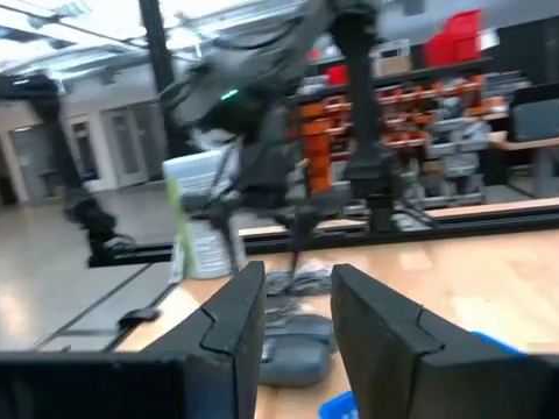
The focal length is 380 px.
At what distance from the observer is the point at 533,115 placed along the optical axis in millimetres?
1938

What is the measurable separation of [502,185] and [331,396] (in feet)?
11.341

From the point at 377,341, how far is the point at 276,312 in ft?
1.419

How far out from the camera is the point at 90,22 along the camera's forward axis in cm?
420.3

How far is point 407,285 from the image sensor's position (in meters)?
0.533

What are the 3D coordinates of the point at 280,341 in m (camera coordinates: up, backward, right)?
(-0.131, -0.373, 0.000)

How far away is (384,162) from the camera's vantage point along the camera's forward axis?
653mm

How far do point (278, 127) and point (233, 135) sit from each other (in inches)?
2.09

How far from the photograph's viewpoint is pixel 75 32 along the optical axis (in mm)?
4282

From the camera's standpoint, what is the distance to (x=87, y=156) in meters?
4.829

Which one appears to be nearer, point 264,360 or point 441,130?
point 264,360

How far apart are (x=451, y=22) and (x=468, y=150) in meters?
0.672

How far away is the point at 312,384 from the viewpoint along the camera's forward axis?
347 millimetres

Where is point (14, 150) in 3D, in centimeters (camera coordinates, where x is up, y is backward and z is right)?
(73.9, -452.7, -333.2)

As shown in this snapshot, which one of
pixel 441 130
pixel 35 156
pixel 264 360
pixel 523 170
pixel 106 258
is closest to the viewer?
pixel 264 360

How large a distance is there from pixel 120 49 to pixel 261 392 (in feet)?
17.064

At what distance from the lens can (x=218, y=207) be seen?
1.320 feet

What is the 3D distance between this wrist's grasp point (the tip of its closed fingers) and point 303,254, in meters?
0.607

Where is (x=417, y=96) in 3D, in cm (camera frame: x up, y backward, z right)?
(61.7, -209.0, 74.7)

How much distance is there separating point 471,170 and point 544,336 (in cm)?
191.1

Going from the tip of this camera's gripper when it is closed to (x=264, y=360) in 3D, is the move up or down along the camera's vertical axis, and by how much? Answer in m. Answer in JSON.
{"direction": "down", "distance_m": 0.125}

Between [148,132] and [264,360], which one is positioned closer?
[264,360]

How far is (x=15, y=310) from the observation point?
2.589 m

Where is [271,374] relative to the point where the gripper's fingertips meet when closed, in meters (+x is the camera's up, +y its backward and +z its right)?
(-0.136, -0.243, -0.012)

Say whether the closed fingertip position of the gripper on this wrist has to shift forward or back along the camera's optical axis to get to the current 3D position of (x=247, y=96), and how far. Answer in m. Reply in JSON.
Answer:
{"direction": "forward", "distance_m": 0.280}

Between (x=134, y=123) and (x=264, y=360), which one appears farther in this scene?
(x=134, y=123)

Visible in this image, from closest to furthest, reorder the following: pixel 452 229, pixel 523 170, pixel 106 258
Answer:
pixel 452 229 → pixel 106 258 → pixel 523 170
